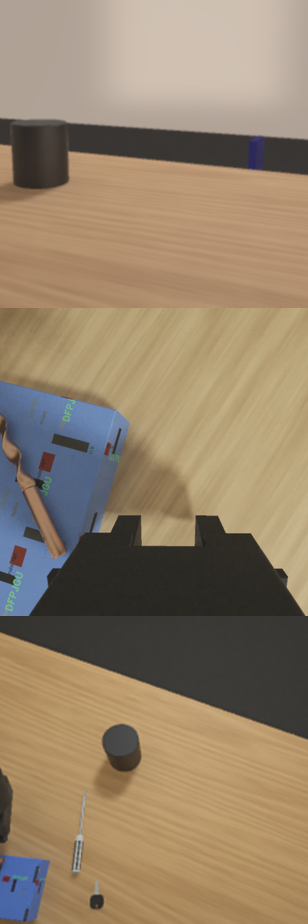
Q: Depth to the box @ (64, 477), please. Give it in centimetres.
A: 14.9 centimeters
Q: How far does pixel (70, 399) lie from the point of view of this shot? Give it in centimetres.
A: 15.2 centimeters
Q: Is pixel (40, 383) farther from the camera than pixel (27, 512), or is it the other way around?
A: pixel (40, 383)
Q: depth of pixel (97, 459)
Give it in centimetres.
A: 14.6 centimeters
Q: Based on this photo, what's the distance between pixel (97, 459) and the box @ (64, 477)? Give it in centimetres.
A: 2.4 centimeters
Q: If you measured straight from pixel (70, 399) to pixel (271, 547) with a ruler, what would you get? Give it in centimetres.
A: 17.0 centimeters
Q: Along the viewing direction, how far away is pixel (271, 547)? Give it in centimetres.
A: 15.9 centimeters
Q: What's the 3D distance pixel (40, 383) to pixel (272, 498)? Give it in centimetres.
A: 20.2 centimeters
